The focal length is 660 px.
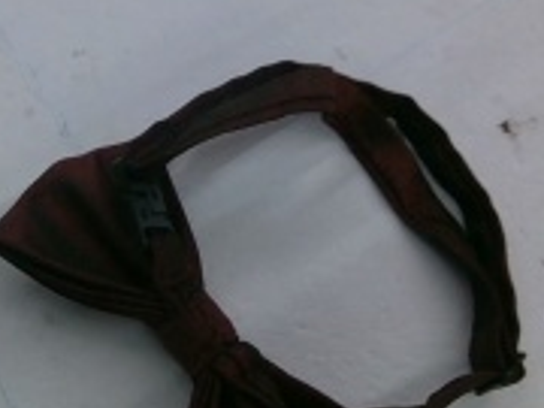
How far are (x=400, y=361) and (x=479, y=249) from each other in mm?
40

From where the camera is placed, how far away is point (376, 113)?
0.677 feet

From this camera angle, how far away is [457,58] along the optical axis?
9.02 inches

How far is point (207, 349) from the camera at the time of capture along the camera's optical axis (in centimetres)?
16.4

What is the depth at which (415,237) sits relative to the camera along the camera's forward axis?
203mm

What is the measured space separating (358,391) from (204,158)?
0.08m

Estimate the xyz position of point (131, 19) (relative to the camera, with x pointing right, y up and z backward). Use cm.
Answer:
(-4.8, 6.3, -21.8)

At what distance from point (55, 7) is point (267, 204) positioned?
0.10 m

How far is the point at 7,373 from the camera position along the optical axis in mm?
172

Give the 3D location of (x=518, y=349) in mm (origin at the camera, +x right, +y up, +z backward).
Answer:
(66, -39, -192)

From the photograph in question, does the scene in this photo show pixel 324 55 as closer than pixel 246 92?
No

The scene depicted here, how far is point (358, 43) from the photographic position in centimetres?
22.6

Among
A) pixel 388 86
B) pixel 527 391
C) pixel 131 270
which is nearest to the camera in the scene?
pixel 131 270

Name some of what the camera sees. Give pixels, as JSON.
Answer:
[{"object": "bow tie", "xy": [200, 297]}]

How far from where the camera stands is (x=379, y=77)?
22.2 cm

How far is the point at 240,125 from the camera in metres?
0.20

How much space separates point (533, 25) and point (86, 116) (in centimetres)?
15.7

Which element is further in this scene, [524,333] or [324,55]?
[324,55]
